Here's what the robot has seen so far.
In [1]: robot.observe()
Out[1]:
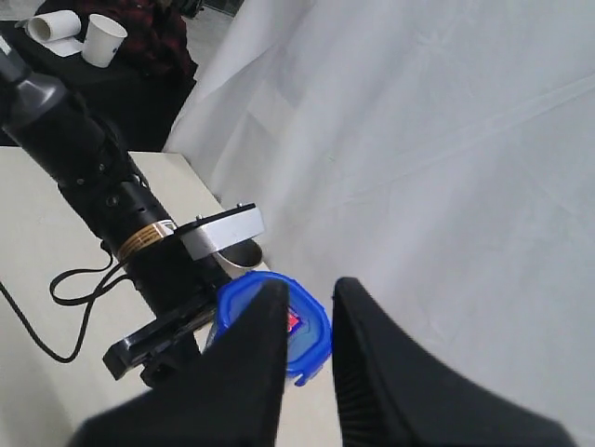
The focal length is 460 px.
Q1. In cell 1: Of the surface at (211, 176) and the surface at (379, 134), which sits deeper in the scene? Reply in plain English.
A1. The farther one is the surface at (211, 176).

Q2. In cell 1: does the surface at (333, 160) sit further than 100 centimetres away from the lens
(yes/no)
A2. No.

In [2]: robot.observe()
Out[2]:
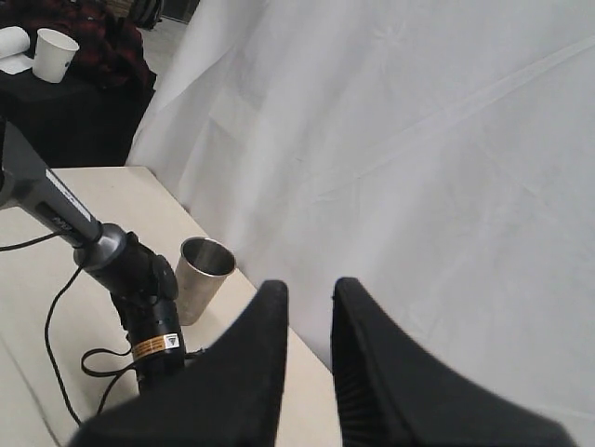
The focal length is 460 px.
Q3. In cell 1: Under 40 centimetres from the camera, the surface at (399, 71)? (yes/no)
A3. No.

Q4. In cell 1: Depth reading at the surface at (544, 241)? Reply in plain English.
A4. It's roughly 62.9 centimetres from the lens.

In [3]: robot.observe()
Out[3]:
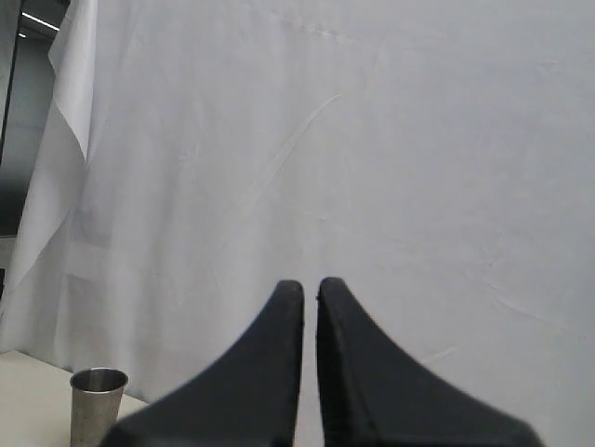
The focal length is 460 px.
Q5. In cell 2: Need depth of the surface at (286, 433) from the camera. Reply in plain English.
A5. 66.2 centimetres from the camera.

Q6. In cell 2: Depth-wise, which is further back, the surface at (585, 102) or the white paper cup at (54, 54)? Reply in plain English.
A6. The white paper cup at (54, 54) is the more distant one.

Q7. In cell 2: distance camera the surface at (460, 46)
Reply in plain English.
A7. Estimated at 66.0 centimetres.

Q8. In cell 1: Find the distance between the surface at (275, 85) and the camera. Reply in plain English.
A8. The camera is 89.1 centimetres from the surface at (275, 85).

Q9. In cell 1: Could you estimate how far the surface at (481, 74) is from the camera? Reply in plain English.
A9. Maybe 67.4 centimetres.

